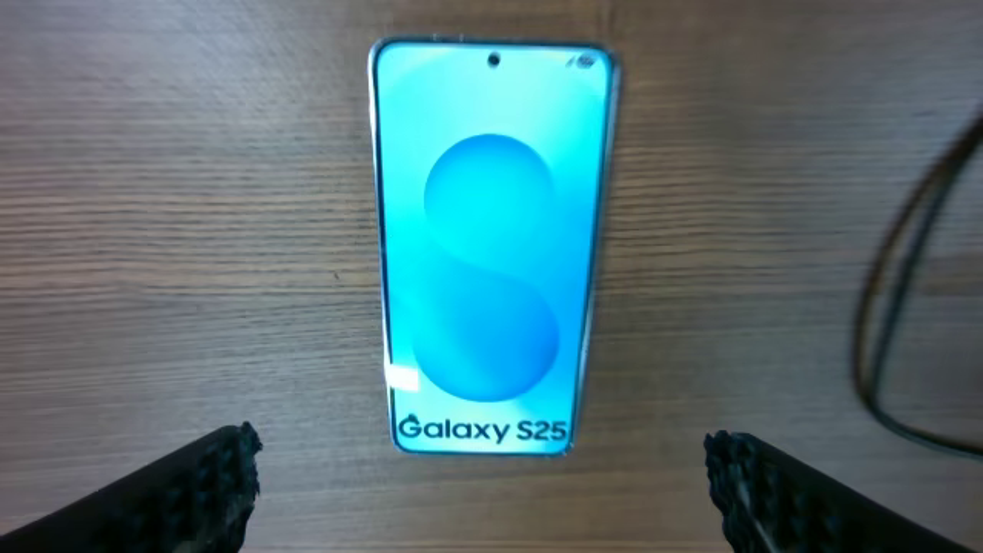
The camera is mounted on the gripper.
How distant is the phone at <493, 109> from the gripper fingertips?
3.7 inches
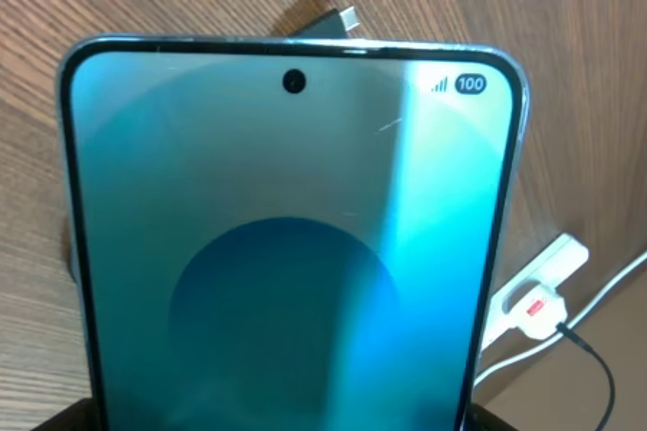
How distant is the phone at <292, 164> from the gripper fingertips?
2.1 inches
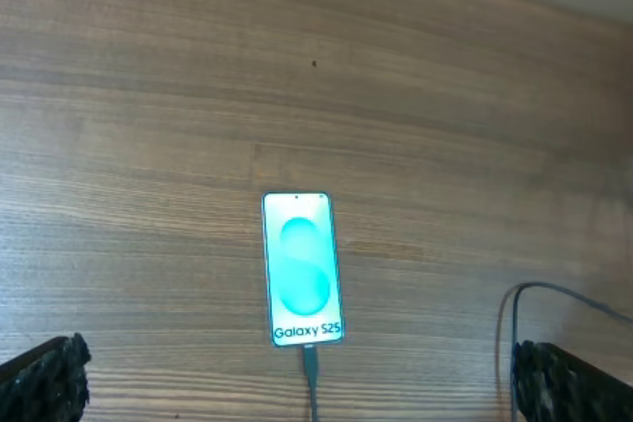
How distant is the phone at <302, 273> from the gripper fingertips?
14.1 inches
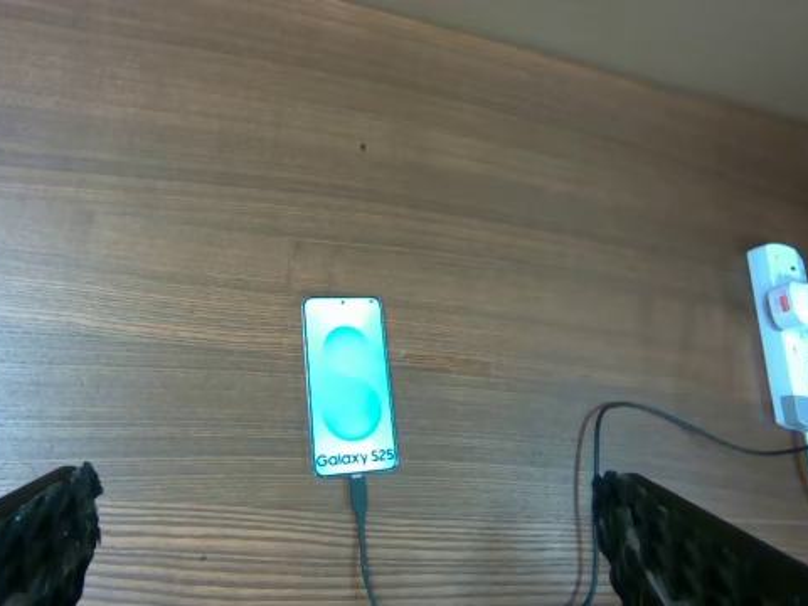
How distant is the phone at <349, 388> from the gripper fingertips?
14.0 inches
